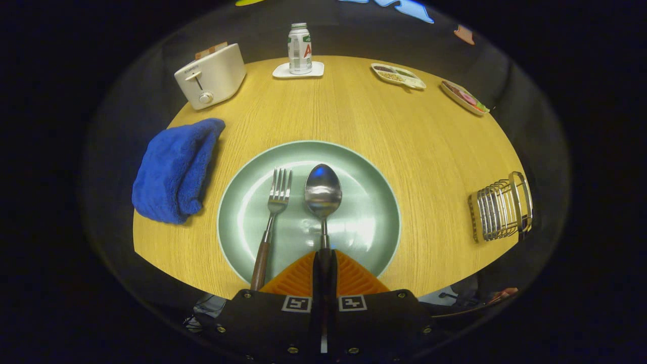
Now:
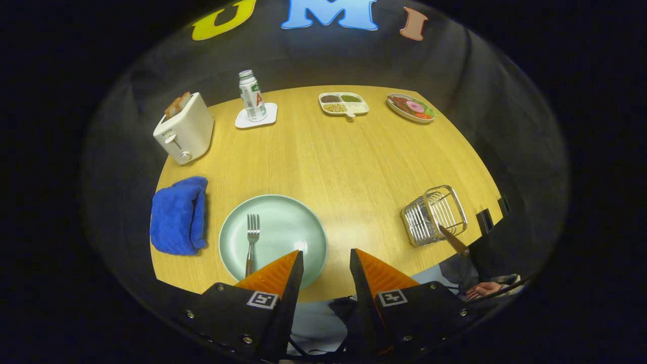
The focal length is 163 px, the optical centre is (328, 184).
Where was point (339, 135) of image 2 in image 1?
[400, 100]
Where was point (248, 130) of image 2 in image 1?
[288, 81]
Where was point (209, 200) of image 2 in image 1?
[221, 147]
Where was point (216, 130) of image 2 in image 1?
[247, 80]
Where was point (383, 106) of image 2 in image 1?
[437, 89]
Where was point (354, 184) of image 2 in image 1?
[422, 154]
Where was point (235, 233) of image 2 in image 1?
[248, 195]
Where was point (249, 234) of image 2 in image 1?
[272, 199]
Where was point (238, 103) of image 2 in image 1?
[279, 60]
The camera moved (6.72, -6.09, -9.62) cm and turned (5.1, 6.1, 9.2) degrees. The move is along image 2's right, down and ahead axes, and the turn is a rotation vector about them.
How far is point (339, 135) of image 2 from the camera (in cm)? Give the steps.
Match in image 1: (400, 100)
Lens distortion: too large to triangulate
Estimated depth ~ 44.1 cm
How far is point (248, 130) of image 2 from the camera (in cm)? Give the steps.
Match in image 1: (288, 81)
Lens distortion: too large to triangulate
Estimated depth ~ 43.3 cm
